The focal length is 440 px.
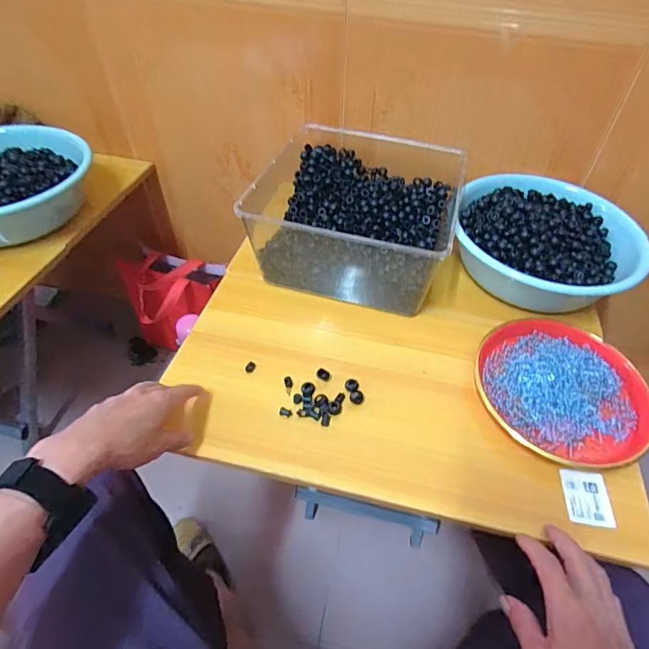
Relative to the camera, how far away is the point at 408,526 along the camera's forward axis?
0.895 metres

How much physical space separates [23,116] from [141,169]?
23.7cm

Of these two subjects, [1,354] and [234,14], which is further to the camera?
[1,354]

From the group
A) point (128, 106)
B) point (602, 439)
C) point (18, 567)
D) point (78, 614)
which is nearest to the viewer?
point (18, 567)

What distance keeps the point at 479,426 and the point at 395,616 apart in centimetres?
50.0

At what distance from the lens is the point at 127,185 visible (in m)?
0.859

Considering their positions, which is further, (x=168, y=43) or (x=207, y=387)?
(x=168, y=43)

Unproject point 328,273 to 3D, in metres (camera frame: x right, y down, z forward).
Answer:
(0.008, -0.077, 0.656)

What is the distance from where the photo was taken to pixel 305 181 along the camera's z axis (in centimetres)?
73.3

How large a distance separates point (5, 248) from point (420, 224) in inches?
26.22

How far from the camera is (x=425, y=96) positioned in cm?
69.2

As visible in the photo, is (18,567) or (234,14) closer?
(18,567)

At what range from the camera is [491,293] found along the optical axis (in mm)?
698

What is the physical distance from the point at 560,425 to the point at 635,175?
18.50 inches

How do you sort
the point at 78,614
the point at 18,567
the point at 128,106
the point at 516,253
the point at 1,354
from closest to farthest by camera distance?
the point at 18,567 < the point at 78,614 < the point at 516,253 < the point at 128,106 < the point at 1,354

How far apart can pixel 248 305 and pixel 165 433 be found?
0.904ft

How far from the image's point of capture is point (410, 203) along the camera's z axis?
742mm

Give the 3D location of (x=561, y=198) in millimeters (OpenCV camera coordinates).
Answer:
(401, -214, 713)

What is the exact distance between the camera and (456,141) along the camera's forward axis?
2.395 ft

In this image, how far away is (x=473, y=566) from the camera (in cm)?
84.8

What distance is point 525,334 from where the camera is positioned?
621 mm

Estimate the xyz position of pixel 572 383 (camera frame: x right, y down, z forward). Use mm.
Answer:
(319, 74, 555)

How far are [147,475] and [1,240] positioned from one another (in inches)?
20.30
